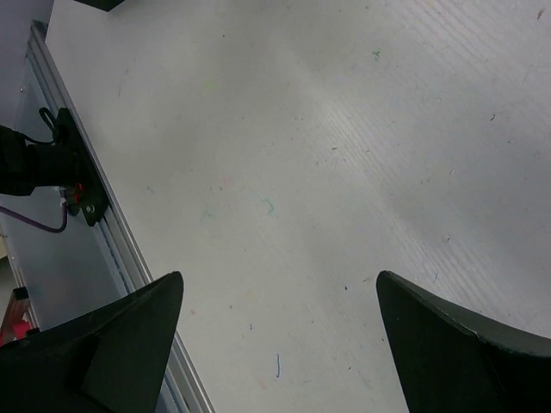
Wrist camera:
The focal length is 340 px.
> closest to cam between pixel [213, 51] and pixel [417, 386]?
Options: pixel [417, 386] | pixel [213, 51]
pixel [417, 386]
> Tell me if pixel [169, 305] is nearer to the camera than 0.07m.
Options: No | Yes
No
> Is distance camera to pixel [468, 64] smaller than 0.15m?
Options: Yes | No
No
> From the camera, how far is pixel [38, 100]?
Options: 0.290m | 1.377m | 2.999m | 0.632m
0.632m
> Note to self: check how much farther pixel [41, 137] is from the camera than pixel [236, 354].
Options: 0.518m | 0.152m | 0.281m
0.281m
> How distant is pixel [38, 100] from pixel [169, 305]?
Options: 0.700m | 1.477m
0.700m
